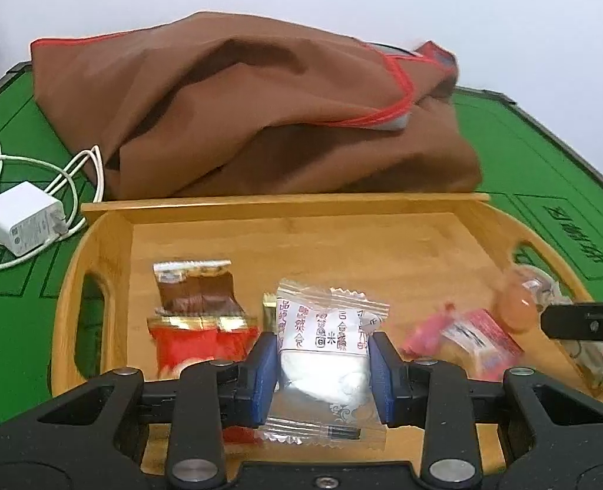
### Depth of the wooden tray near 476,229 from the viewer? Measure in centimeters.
Somewhere near 39.3cm.

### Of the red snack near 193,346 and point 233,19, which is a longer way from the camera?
Probably point 233,19.

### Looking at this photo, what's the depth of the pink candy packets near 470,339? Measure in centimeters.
Around 25.5cm.

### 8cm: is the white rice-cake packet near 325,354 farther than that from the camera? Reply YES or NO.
YES.

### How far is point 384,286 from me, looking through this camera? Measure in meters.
About 0.324m.

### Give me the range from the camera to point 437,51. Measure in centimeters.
Somewhere near 74.0cm.

